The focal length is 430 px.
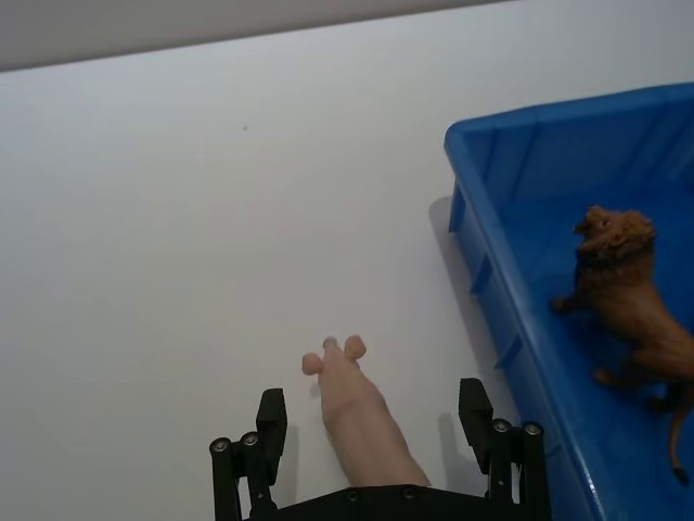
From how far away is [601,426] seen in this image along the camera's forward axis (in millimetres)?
193

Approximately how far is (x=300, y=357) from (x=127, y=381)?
91 millimetres

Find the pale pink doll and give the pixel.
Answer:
(357, 413)

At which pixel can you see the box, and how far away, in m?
(510, 207), 0.266 m

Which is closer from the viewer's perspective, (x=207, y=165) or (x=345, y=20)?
(x=207, y=165)

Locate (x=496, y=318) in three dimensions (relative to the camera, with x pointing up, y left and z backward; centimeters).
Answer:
(-3.2, -7.3, -21.1)

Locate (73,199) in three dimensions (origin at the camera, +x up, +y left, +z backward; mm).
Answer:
(38, 189, -291)

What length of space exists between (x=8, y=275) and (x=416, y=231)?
0.253m

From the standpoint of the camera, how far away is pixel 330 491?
0.191 meters

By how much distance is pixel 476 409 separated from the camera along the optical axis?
0.161 m

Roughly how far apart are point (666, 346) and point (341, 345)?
0.146 meters

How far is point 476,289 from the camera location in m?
0.227

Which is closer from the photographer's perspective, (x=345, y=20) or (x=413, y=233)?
(x=413, y=233)

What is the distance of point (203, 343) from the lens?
0.233m

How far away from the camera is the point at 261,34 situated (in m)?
0.406

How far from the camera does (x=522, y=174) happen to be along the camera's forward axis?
246 millimetres

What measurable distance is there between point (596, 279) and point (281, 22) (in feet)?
1.176

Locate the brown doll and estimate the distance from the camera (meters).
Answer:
(629, 309), 0.182 meters

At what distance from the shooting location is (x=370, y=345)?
0.747ft
